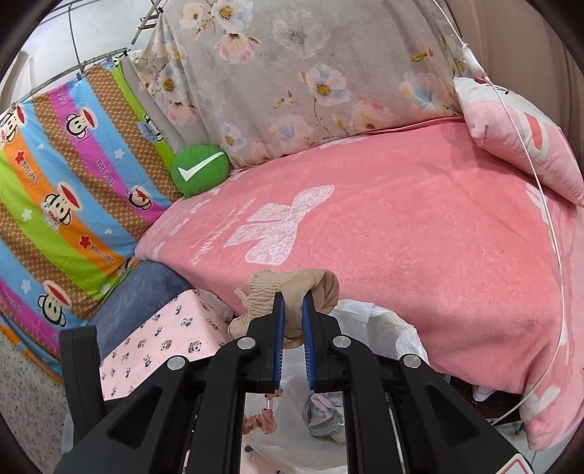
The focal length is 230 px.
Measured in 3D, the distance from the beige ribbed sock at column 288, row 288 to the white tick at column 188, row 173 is 1227 millimeters.
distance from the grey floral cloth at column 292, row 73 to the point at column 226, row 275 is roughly 738 millimeters
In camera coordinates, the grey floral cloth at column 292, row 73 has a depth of 658 millimeters.
